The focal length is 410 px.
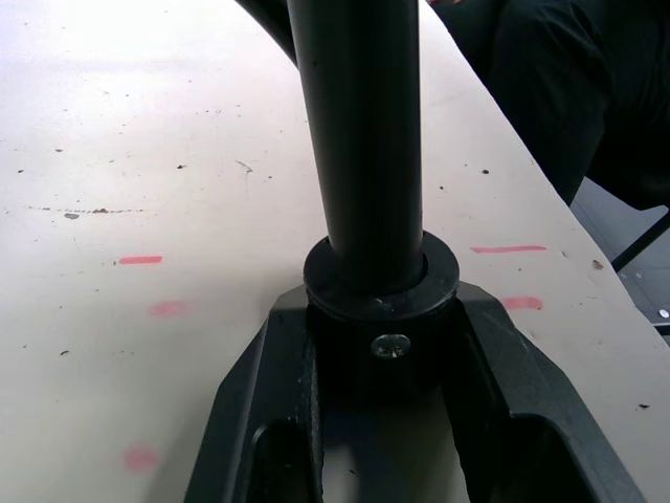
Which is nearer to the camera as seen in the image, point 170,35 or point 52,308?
point 52,308

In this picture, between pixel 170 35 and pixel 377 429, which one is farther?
pixel 170 35

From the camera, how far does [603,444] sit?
0.056m

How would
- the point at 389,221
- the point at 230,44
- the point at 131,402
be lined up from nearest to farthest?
the point at 389,221
the point at 131,402
the point at 230,44

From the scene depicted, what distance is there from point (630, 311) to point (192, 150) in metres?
0.146

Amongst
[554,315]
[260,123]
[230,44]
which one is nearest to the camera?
[554,315]

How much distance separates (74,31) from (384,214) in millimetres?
231

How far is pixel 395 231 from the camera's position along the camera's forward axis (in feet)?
0.218

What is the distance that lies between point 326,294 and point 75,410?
0.193 feet

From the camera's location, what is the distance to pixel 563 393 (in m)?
0.061

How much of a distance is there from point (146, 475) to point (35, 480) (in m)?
0.020

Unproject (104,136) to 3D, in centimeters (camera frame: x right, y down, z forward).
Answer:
(-8.5, -4.3, 15.2)

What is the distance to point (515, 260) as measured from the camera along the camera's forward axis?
0.392ft

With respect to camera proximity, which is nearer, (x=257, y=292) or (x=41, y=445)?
(x=41, y=445)

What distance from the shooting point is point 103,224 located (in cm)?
12.2

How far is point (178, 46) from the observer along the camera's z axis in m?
0.205

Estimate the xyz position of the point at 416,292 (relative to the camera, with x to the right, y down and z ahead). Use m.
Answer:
(0.014, 0.007, 0.071)

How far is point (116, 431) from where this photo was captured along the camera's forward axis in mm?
81

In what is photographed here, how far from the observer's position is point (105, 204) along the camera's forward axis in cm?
12.8

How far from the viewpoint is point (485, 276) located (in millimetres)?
114

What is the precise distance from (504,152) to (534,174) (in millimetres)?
15

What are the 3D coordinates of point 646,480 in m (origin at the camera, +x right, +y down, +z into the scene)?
(0.061, 0.044, 0.079)
